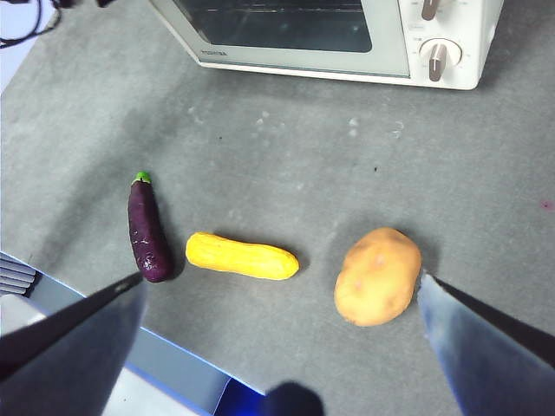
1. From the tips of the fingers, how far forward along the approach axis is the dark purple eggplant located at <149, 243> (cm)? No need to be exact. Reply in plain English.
The forward distance from the fingertips along the approach axis to the dark purple eggplant located at <149, 243> is 30 centimetres.
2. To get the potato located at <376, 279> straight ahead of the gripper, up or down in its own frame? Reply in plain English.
In the tool frame, the vertical direction toward the potato located at <376, 279> is down.
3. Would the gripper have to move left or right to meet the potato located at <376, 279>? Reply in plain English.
The potato located at <376, 279> lies to the gripper's right.
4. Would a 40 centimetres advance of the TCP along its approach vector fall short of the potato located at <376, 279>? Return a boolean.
False
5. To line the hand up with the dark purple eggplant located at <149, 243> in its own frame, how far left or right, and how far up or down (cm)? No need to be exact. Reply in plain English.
Aligning the claw with the dark purple eggplant located at <149, 243> in the tool frame takes 16 centimetres left and 13 centimetres down.
